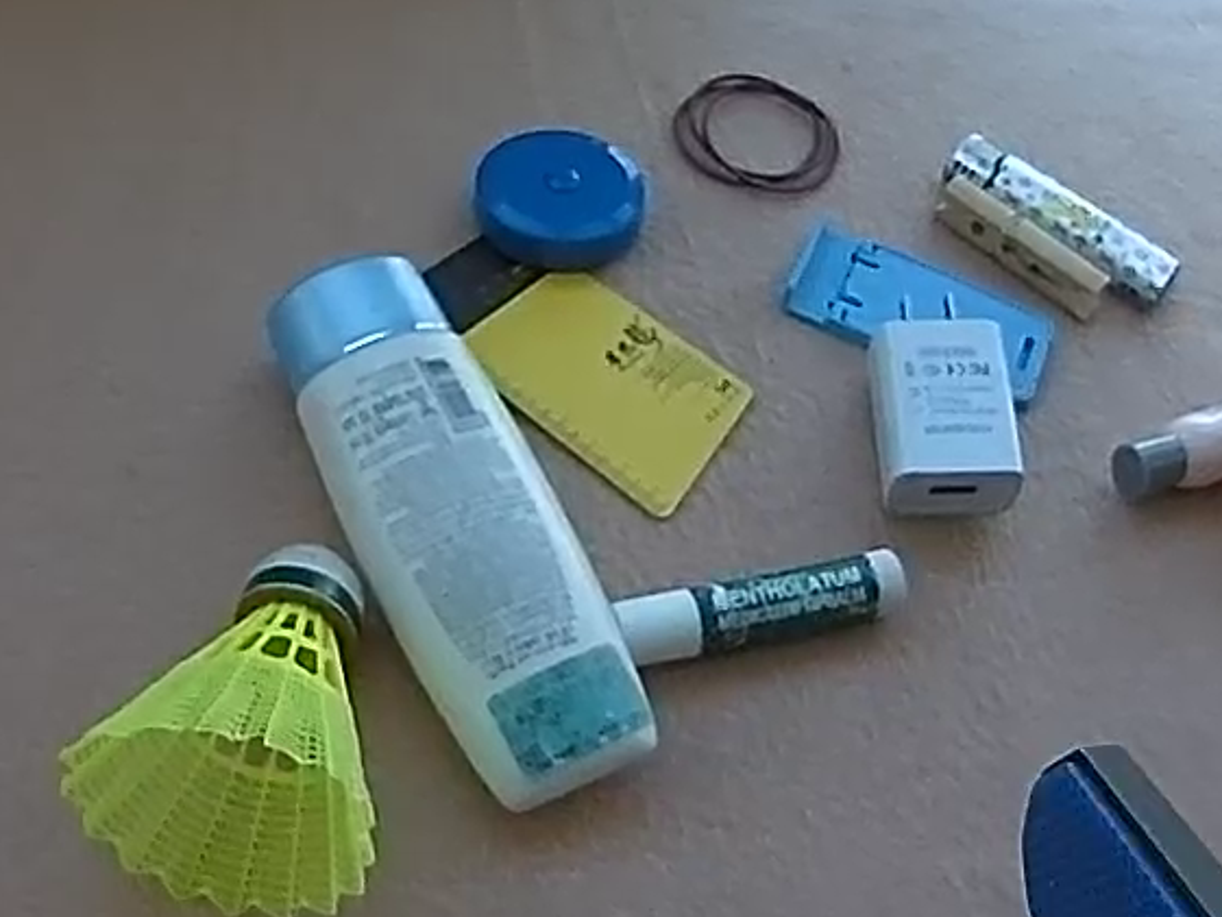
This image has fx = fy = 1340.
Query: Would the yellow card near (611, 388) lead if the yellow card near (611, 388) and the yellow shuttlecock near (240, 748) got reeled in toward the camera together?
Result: No
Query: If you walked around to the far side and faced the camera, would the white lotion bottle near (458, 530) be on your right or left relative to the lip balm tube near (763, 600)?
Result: Right
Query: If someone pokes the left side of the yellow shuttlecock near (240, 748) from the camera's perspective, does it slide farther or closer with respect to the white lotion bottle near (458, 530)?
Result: Closer
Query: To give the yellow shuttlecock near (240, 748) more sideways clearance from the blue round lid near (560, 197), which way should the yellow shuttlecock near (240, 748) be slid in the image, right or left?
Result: Left
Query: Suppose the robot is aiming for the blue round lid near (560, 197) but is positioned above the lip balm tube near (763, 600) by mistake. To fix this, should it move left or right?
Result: Left
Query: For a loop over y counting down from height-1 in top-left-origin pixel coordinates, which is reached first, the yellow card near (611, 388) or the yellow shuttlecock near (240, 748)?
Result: The yellow shuttlecock
